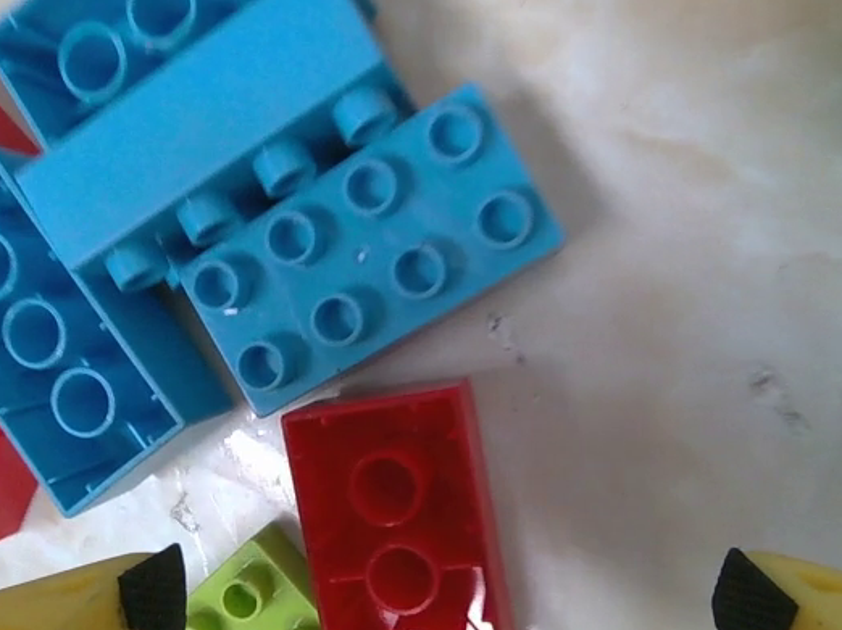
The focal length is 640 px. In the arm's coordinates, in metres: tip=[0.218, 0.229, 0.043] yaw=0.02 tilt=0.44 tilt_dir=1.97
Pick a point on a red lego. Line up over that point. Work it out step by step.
Red lego: pixel (404, 556)
Where the gripper would land: (465, 540)
Gap right in the picture ~ -0.011 m
Gap up in the picture ~ -0.004 m
Picture right, in the arm's axes = (cos(yaw), sin(yaw)) = (cos(0.02), sin(0.02)) = (1.000, 0.020)
Picture up, in the arm's axes = (-sin(yaw), cos(yaw)) = (-0.020, 1.000)
Move = gap right * picture right + gap up * picture up = -0.011 * (1.000, 0.020) + (-0.004) * (-0.020, 1.000) = (-0.011, -0.004) m
Target = tip + move = (0.218, 0.229) + (-0.011, -0.004) = (0.207, 0.225) m
Distance to move = sqrt((-0.011)**2 + (-0.004)**2) = 0.012 m
Lined up before moving (within 0.02 m)? 0.012 < 0.02, so yes
